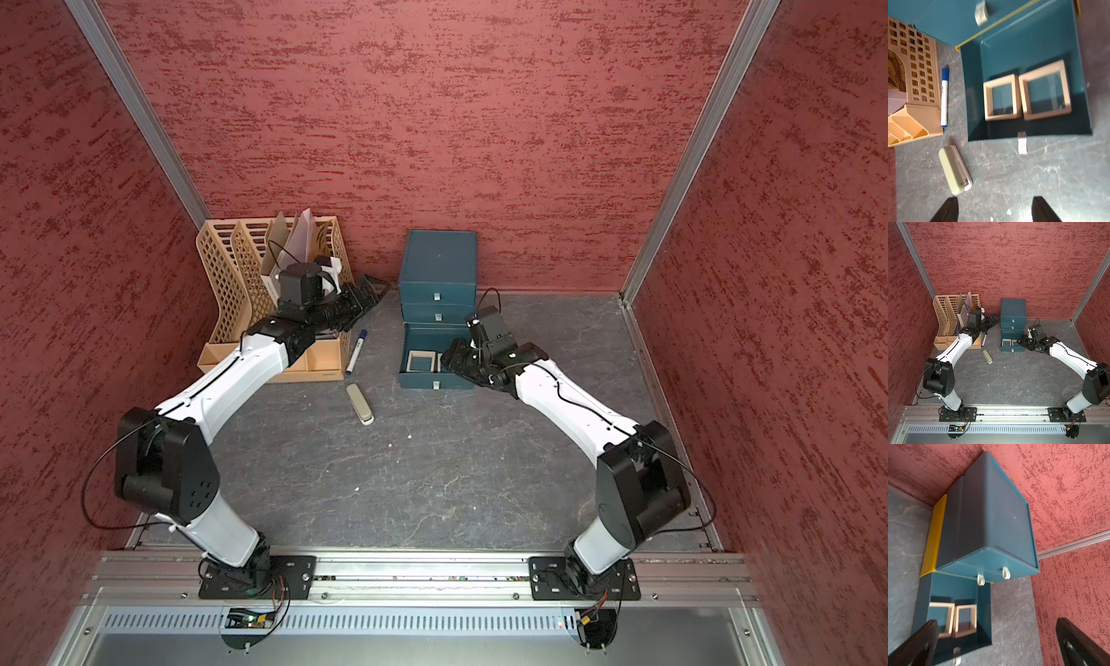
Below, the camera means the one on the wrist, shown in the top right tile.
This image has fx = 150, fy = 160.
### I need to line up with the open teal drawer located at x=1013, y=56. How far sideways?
I'd say 3.6 cm to the right.

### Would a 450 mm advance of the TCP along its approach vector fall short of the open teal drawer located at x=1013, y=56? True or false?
False

